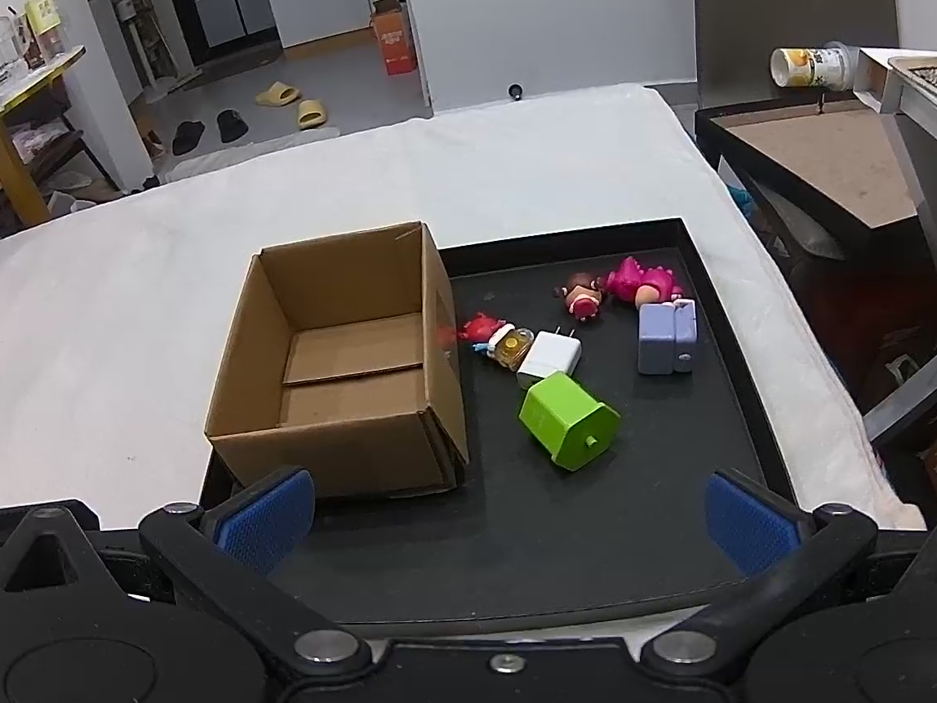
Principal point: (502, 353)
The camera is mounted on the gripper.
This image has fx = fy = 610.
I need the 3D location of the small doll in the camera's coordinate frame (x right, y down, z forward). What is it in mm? [63, -23, 512]
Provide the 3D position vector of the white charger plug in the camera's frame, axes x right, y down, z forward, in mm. [33, 24, 481]
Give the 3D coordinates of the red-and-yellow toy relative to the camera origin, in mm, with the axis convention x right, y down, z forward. [-9, 13, 492]
